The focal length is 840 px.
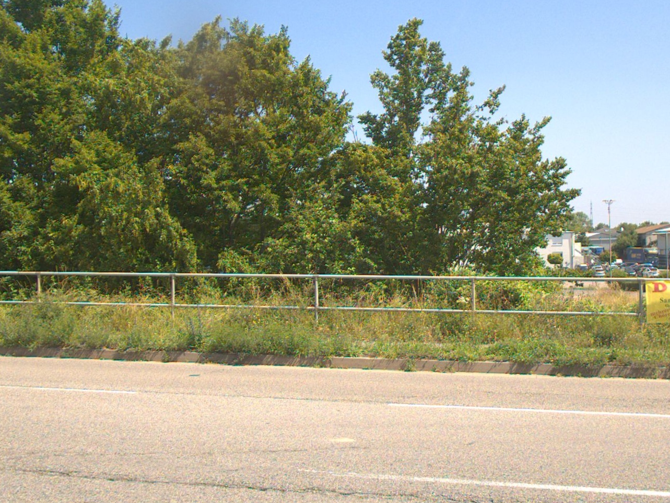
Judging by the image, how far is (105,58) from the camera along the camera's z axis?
25118 millimetres

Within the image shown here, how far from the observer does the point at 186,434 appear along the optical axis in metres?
7.44

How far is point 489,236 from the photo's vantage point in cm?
2130

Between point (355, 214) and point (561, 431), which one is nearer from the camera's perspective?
point (561, 431)

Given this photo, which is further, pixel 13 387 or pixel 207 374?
pixel 207 374

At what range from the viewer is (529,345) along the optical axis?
501 inches

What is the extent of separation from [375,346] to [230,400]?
4121mm

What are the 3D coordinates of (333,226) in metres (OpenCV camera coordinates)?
(-0.02, -0.50, 17.79)

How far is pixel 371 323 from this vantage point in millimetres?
16074

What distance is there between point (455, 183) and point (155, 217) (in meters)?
6.56

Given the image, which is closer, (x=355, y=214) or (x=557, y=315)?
(x=557, y=315)

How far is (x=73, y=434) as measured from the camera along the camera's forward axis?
752 cm

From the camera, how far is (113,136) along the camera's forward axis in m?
21.3

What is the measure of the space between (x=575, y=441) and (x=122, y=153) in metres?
14.9

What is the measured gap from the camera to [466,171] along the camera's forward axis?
16.9 m

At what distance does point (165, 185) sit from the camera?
71.6 feet

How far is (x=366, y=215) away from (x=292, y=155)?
307 cm

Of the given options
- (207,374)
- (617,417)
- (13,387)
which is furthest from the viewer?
(207,374)

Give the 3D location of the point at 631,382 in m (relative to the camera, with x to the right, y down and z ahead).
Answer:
(3.97, 1.67, 11.15)

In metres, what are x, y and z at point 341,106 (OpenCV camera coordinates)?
(0.18, -3.46, 21.13)

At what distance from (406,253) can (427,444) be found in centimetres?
1273

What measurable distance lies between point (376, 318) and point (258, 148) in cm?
528

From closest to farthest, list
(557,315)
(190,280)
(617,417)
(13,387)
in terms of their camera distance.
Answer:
(617,417) < (13,387) < (557,315) < (190,280)
